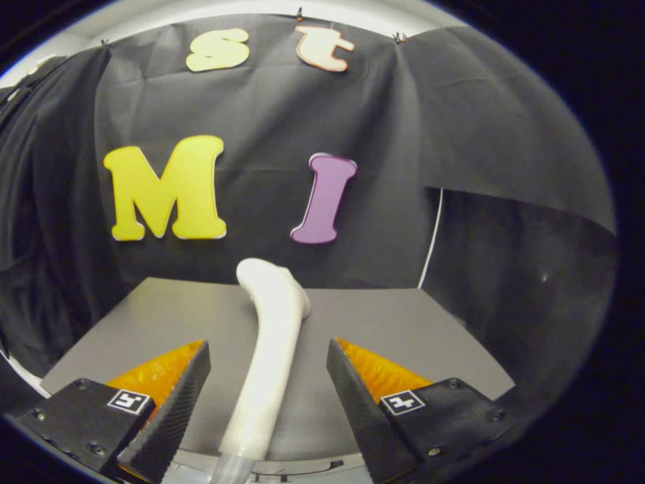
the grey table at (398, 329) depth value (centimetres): 29.5
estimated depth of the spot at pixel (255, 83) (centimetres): 49.9
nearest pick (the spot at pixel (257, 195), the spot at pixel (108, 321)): spot at pixel (108, 321)
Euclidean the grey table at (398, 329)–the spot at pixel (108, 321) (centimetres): 40.8
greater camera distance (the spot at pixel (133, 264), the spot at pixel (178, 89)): spot at pixel (133, 264)
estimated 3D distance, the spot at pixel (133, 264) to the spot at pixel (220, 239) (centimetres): 32.7
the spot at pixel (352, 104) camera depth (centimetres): 58.8
